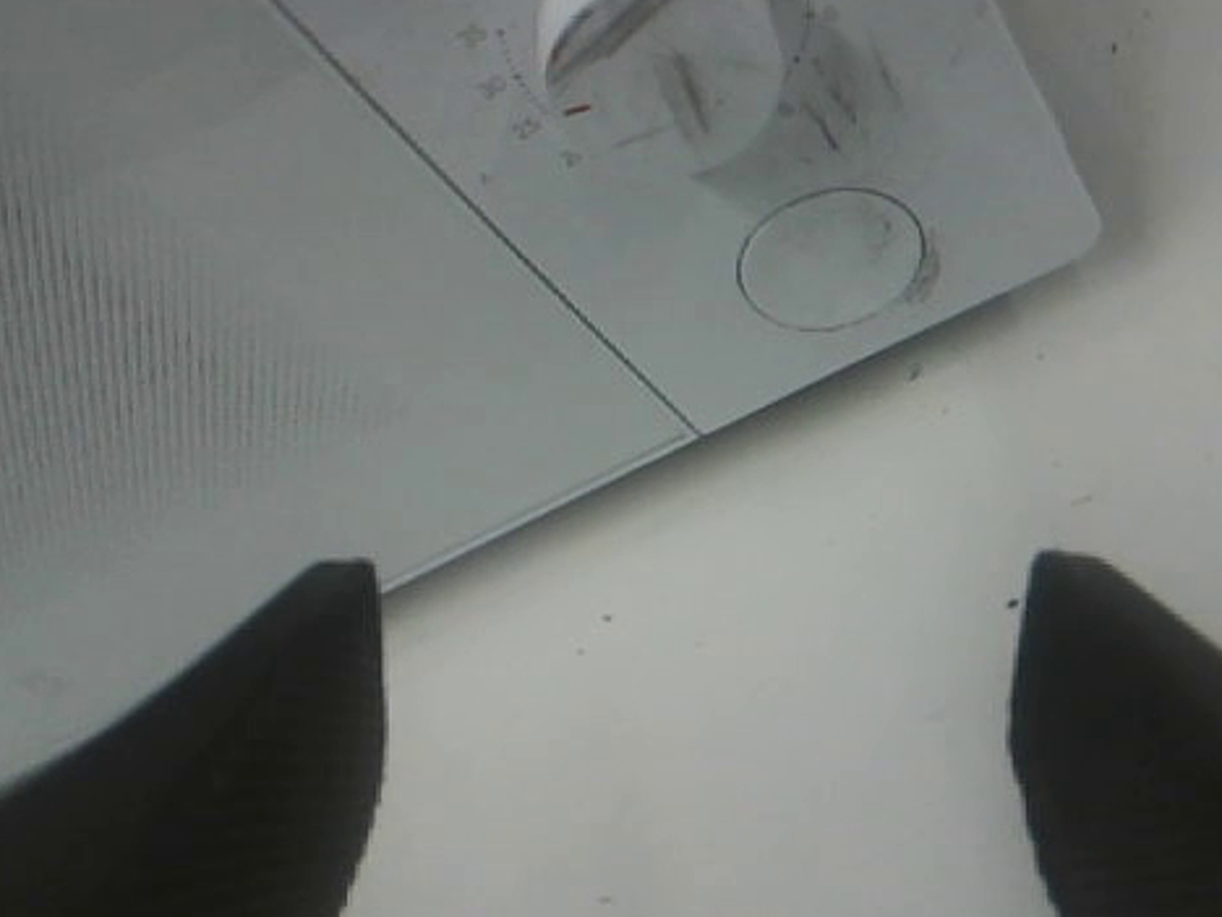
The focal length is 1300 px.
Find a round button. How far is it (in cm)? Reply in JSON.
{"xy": [836, 257], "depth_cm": 24.6}
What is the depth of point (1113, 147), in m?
0.294
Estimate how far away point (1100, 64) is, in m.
0.313
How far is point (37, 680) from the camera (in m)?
0.313
